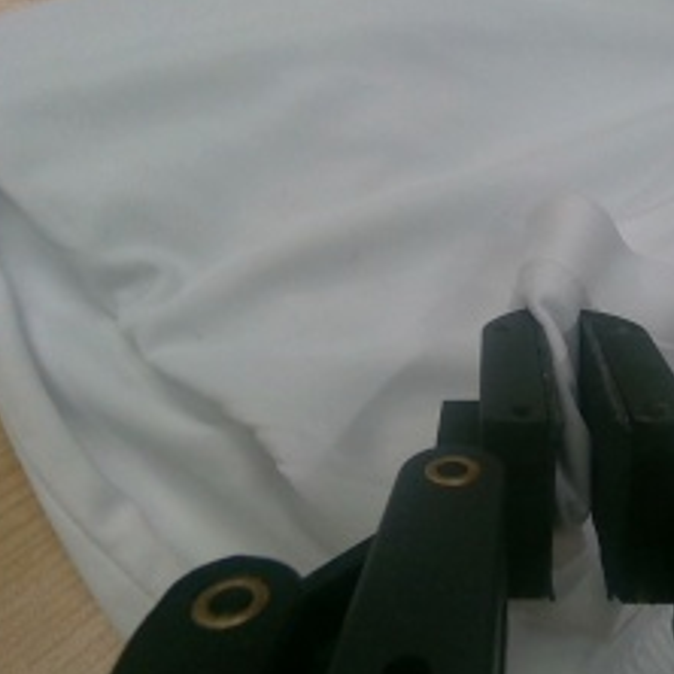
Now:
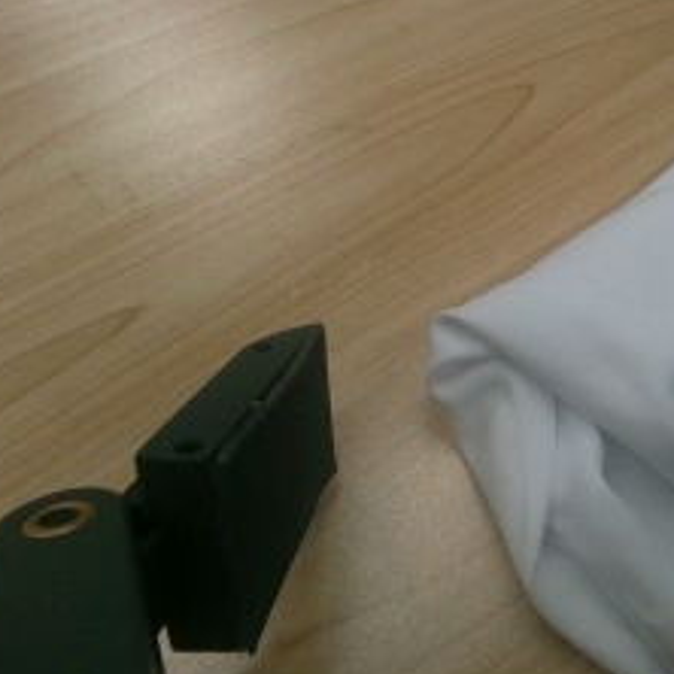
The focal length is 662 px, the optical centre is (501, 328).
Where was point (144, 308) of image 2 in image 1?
out of view
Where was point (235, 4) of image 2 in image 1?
out of view
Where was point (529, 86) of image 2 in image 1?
out of view
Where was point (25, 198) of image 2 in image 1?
out of view
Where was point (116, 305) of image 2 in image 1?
out of view
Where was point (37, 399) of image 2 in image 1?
out of view
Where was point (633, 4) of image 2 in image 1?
out of view
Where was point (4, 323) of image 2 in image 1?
out of view
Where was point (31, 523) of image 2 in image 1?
on the gripper
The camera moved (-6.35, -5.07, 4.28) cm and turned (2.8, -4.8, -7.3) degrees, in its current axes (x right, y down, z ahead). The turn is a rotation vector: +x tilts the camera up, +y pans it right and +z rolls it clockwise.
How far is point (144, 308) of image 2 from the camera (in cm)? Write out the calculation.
In image 1: out of view, so can't triangulate
Depth ≈ 11.9 cm
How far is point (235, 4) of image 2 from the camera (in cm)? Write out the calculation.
In image 1: out of view, so can't triangulate
Depth ≈ 16.6 cm
